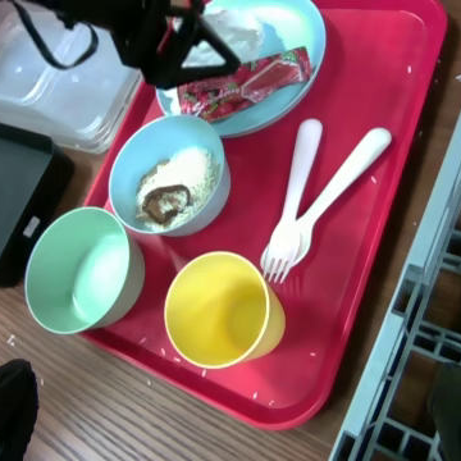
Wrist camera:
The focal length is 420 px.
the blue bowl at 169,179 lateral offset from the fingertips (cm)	6.5 to the left
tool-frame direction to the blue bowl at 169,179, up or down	down
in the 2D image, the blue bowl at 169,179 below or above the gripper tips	above
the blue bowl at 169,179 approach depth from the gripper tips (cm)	31.7
